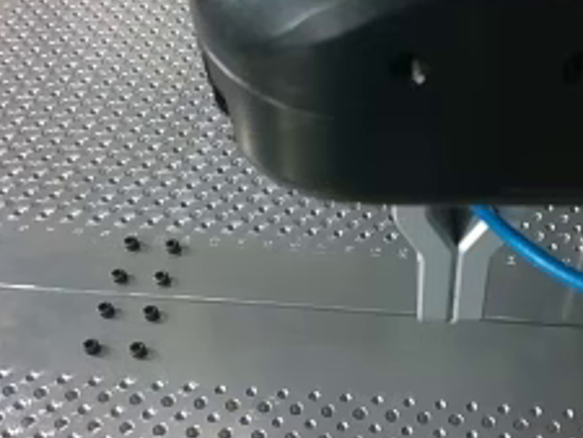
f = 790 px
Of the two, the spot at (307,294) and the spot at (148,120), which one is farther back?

The spot at (148,120) is more distant.

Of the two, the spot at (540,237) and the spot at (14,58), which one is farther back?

The spot at (14,58) is more distant.

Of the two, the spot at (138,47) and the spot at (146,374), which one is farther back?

The spot at (138,47) is more distant.

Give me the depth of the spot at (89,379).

Looks like 0.518 metres.

